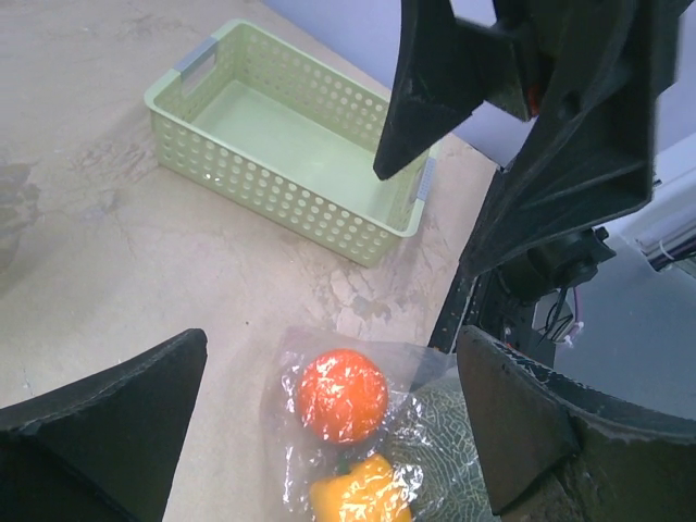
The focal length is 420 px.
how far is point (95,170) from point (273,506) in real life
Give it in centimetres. 36.3 cm.
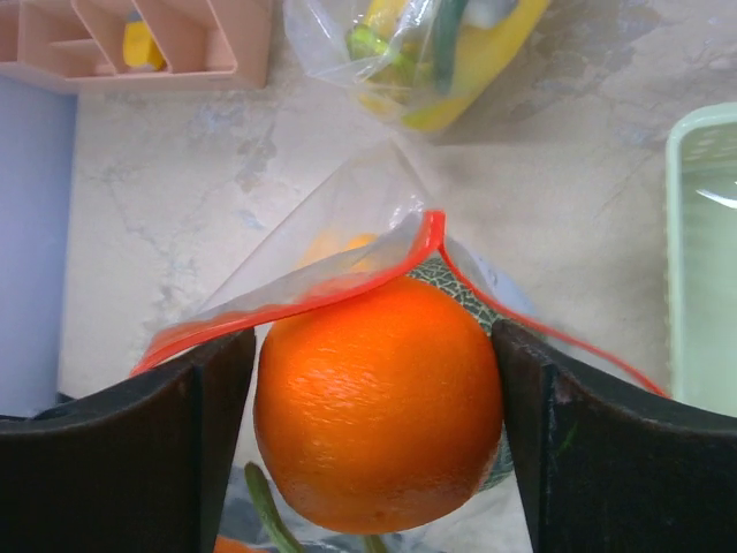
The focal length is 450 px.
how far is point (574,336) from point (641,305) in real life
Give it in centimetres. 5.1 cm.
